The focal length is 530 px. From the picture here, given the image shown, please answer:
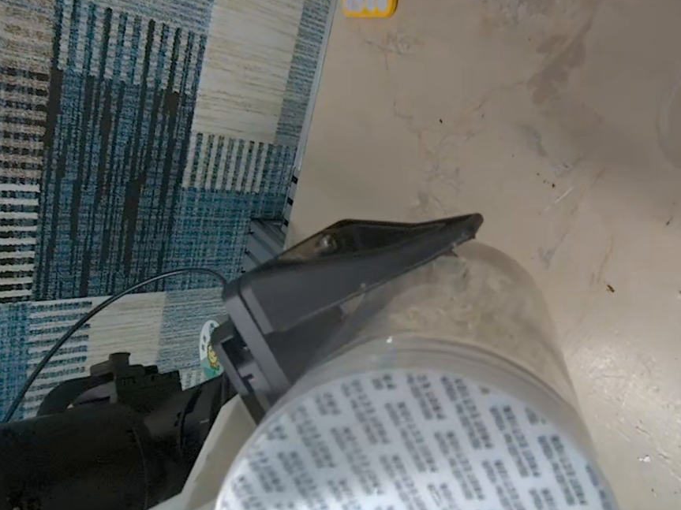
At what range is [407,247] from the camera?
18.4cm

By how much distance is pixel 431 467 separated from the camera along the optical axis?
0.319ft

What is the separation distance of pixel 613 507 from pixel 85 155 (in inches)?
26.94

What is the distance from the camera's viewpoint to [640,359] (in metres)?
0.361

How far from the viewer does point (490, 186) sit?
1.553ft

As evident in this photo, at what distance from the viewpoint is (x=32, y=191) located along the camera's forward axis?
66.6 centimetres

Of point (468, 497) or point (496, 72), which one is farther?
point (496, 72)

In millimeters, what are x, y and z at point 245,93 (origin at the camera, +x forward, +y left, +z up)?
(734, 111, 193)

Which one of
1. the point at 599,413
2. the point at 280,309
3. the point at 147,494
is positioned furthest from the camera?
the point at 599,413

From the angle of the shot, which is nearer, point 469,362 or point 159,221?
point 469,362

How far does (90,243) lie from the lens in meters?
0.723

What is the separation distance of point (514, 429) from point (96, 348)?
773mm

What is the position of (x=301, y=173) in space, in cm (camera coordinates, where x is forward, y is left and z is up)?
(71.9, 4.2, 9.8)

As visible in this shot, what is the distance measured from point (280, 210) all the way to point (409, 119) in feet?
1.101

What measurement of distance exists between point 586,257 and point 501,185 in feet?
0.341

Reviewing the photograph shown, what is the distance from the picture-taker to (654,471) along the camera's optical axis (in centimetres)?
35.4

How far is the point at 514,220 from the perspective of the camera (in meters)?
0.452

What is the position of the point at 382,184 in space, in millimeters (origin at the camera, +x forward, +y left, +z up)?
(592, -51, 72)

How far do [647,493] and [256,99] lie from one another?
2.042ft

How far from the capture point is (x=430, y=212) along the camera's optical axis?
535 mm

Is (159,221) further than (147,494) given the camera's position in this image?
Yes

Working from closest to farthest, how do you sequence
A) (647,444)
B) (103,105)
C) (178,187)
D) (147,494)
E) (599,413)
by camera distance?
(147,494) → (647,444) → (599,413) → (103,105) → (178,187)
